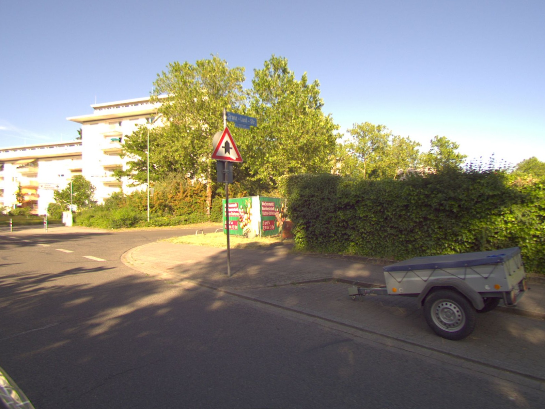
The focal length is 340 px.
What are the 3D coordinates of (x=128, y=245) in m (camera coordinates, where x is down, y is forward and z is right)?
(1.33, 11.18, -4.77)

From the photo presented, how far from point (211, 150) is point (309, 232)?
21.2 m

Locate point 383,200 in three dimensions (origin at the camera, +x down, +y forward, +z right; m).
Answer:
(-0.09, 8.59, 2.78)

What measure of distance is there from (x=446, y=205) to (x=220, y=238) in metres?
7.07

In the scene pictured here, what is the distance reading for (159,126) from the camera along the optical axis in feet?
111

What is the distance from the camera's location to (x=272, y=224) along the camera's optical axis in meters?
16.1

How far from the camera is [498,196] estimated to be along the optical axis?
691cm

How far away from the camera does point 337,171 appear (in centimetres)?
1004

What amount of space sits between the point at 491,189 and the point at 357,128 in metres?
45.7

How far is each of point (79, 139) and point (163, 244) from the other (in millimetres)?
68043

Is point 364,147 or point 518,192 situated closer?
point 518,192

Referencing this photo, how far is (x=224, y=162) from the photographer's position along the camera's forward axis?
44.9 m

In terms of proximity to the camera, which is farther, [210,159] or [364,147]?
[364,147]

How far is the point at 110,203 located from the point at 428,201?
26.0 meters

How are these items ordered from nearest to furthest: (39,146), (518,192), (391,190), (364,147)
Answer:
(518,192), (391,190), (364,147), (39,146)

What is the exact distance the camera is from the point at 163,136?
31.3 meters

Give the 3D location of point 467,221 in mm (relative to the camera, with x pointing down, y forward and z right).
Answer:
(334, 7183, 4065)

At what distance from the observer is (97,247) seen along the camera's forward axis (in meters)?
10.7

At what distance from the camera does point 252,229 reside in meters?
14.2

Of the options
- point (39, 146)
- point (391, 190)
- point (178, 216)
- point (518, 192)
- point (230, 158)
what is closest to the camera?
point (518, 192)

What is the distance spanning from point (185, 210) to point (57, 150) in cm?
5101

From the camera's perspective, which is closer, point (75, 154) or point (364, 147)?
point (364, 147)

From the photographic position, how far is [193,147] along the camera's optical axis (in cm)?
3672
